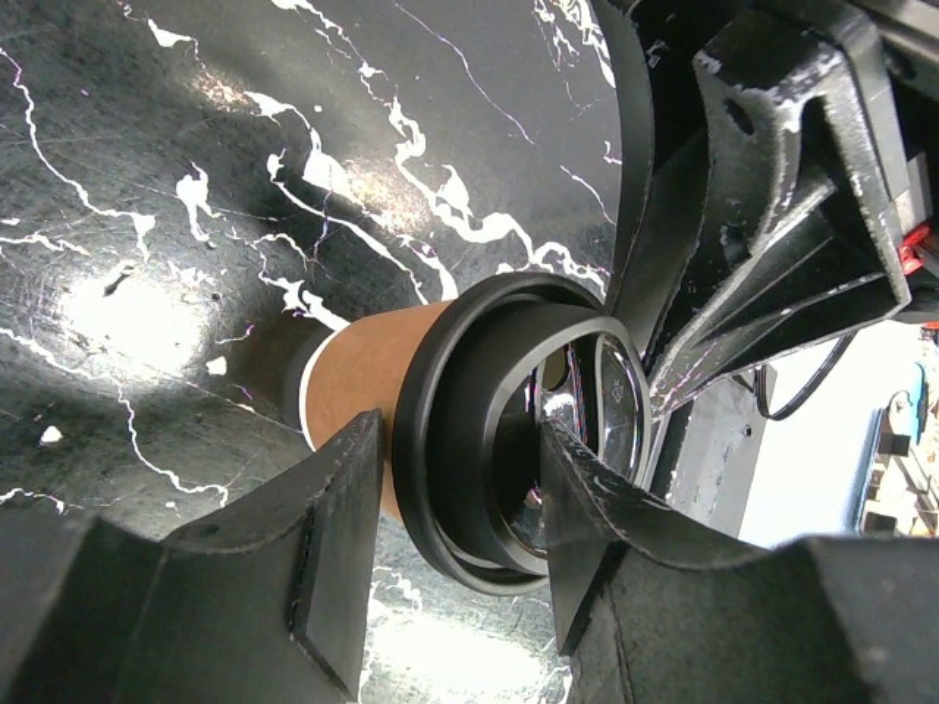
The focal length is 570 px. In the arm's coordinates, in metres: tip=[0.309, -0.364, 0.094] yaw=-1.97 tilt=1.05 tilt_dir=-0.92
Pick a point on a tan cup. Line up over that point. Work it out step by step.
Tan cup: at (357, 374)
Where the gripper would land: (464, 431)
Gap right in the picture ≈ -0.012 m
Gap up in the picture ≈ 0.013 m
Picture right, in the arm's axes = (cos(yaw), sin(yaw)) = (cos(-1.97), sin(-1.97)) = (-0.389, -0.921)
Picture up, in the arm's axes = (-sin(yaw), cos(yaw)) = (0.921, -0.389)
Move = gap right * picture right + gap up * picture up = -0.012 * (-0.389, -0.921) + 0.013 * (0.921, -0.389) = (0.017, 0.006) m
Target = tip + move = (0.309, -0.364) + (0.017, 0.006) = (0.326, -0.358) m
Length of the move = sqrt(0.017^2 + 0.006^2) = 0.018 m
Already lined up (within 0.02 m)? 0.018 < 0.02, so yes
